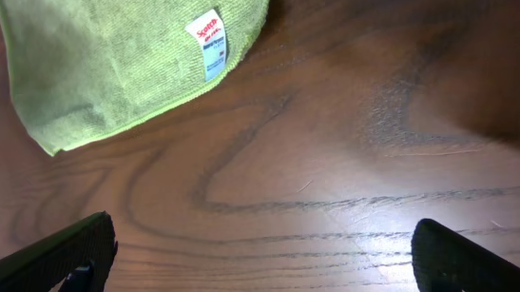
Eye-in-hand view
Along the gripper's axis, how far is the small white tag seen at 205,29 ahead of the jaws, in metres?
Approximately 0.120 m.

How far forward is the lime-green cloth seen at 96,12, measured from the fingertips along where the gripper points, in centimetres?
Approximately 18.5 cm.

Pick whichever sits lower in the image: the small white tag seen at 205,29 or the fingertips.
The fingertips.

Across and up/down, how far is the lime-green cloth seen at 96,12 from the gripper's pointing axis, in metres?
0.132 m to the left; 0.053 m up.

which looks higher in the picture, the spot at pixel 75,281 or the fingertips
The fingertips.

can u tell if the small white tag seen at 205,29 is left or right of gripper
Left.

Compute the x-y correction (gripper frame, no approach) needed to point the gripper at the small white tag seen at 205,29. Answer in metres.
0.034 m to the left; 0.048 m up.

